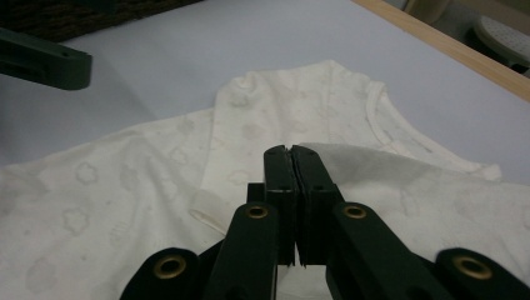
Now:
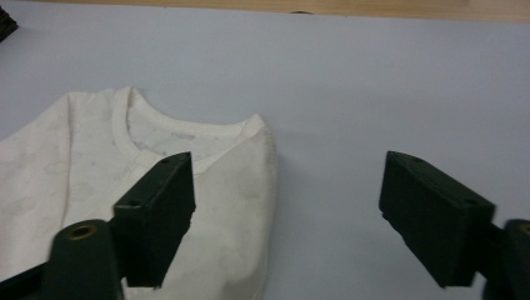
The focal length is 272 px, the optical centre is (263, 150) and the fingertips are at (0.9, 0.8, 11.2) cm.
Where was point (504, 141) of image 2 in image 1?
out of view
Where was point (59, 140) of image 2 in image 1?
[323, 93]
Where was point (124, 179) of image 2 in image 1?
[377, 153]
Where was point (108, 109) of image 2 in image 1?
[361, 90]
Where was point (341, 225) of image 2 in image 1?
out of view
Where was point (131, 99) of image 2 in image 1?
[381, 93]
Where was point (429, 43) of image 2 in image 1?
out of view
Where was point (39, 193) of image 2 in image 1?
[310, 125]
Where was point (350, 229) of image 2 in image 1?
out of view
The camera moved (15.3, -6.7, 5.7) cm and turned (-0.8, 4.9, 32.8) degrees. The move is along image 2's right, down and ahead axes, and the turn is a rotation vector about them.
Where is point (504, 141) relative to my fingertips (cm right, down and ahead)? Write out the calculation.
Same point in image 1: out of view, so can't triangulate
Depth by eye ~ 15.5 cm
Right of the camera ~ 13.9 cm
Down from the camera ~ -0.5 cm
Offset = (right, down, depth) - fingertips = (13.9, -0.5, 15.5) - (0.9, 0.8, 11.2) = (13.0, -1.3, 4.3) cm
Between the fingers? no
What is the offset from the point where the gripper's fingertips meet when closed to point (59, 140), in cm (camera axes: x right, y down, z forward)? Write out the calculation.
Same point in image 1: (323, 93)
Lens distortion: small
Corrected for the turn = (323, 93) rotated by (0.8, -4.9, -32.8) degrees = (259, 73)
Parallax in x = 259 - 59 = 200 px
Pixels from centre = 259 - 263 = -4 px
Depth = (focal length * move right - pixels from centre * move ahead) / parallax = (272 * 15.3 - (-4) * 5.7) / 200 = (4161.6 - (-22.8)) / 200 = 4184.4 / 200 = 20.9 cm
Right of the camera ~ -15.9 cm
Down from the camera ~ -0.8 cm
Offset = (right, down, depth) - fingertips = (-15.9, -0.8, 20.9) - (0.9, 0.8, 11.2) = (-16.8, -1.6, 9.7) cm
Between the fingers? no
